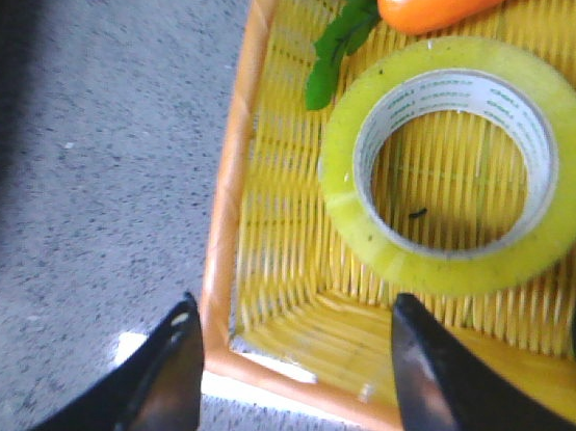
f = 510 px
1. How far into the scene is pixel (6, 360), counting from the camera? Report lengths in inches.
13.1
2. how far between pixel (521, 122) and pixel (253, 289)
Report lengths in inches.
5.6
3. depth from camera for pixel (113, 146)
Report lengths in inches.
13.1
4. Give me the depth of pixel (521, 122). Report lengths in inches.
8.9
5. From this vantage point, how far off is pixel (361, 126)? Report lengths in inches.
9.1
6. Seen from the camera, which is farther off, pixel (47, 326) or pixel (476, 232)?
pixel (47, 326)
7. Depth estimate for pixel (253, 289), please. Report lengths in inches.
9.5
